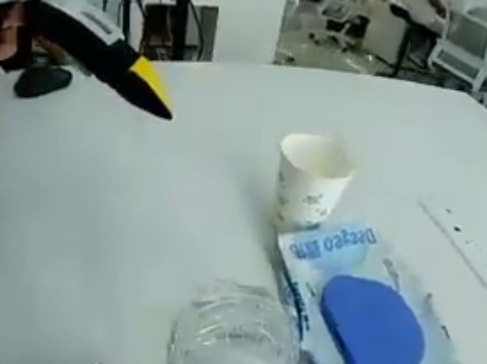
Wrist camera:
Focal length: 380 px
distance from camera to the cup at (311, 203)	33 centimetres
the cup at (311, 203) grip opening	6 centimetres
